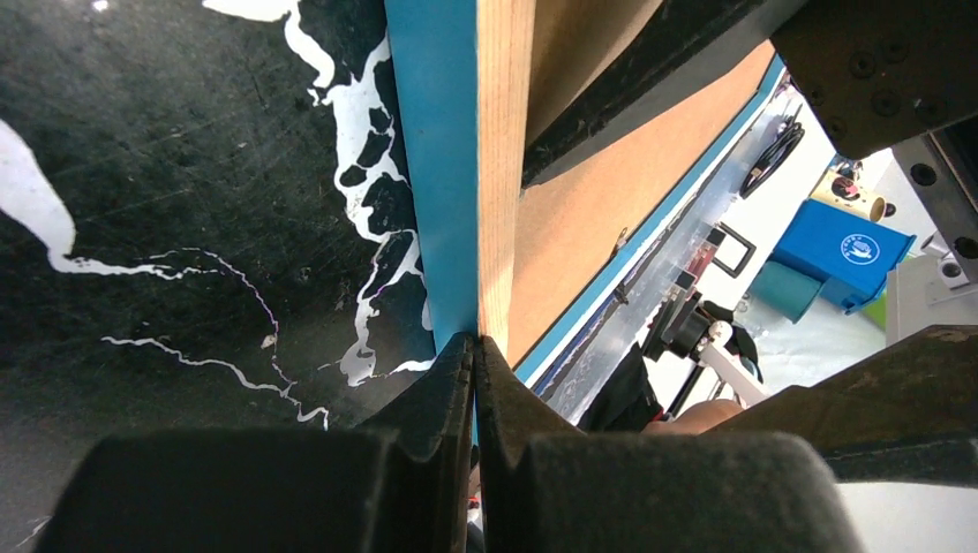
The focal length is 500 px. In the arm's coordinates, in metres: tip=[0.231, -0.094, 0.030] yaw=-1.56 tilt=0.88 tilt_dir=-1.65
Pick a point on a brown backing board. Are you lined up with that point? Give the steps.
Brown backing board: pixel (576, 212)
Where the gripper would land if lowered vertically: (432, 311)
Error right in the image ≈ 0.073 m
Error up in the image ≈ -0.009 m (as if seen from straight overhead; perspective puts the point's pixel above the landing spot)
Image right, in the arm's axes = (cos(yaw), sin(yaw)) = (cos(-1.56), sin(-1.56)) = (0.011, -1.000)
Image up, in the arm's axes = (-sin(yaw), cos(yaw)) = (1.000, 0.011)
Move = error right × image right + error up × image up = 0.073 × (0.011, -1.000) + (-0.009) × (1.000, 0.011) = (-0.008, -0.073) m
Goal = tip + move = (0.231, -0.094) + (-0.008, -0.073) = (0.223, -0.167) m
Distance to move = √((-0.008)² + (-0.073)²) = 0.073 m
Lined up (within 0.02 m)? 0.073 ≥ 0.02, so no
